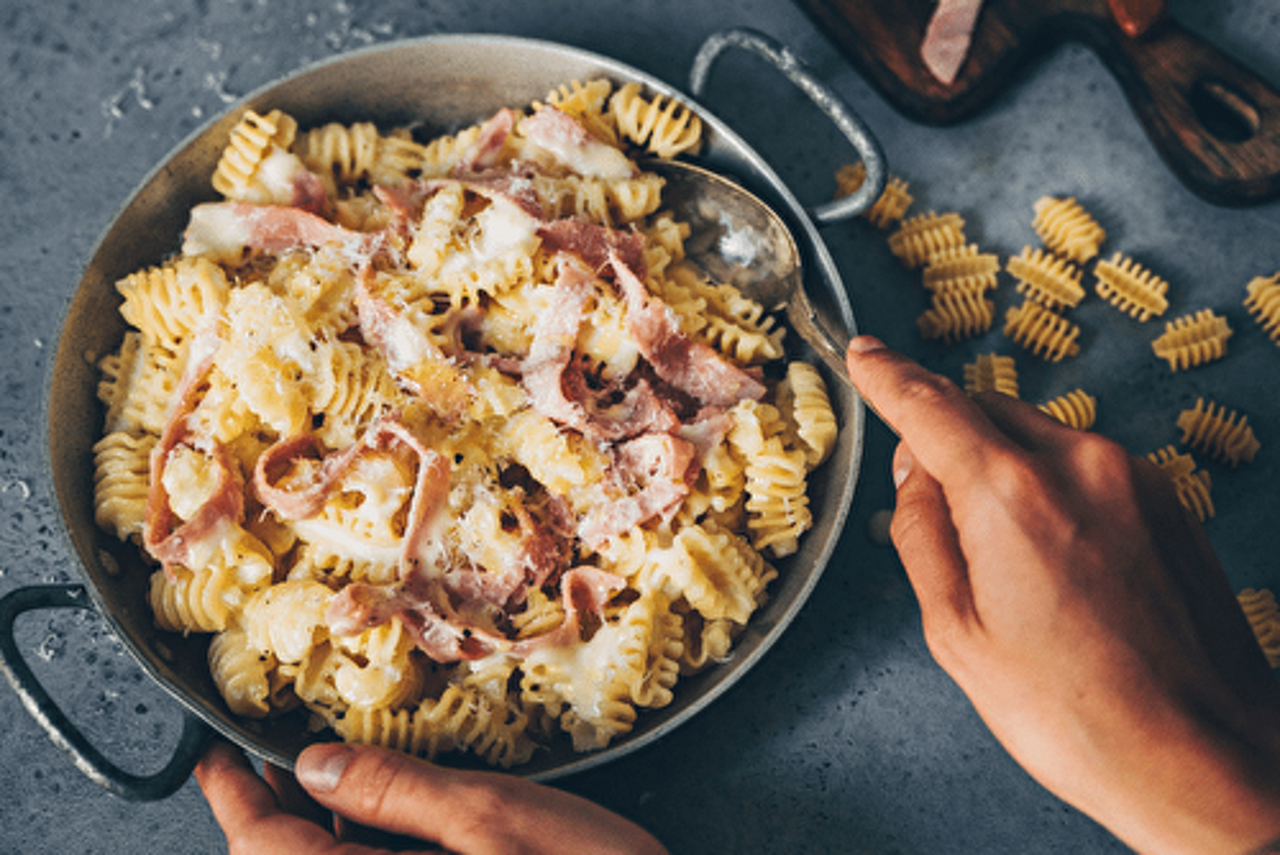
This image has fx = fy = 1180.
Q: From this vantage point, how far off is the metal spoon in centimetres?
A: 42.0
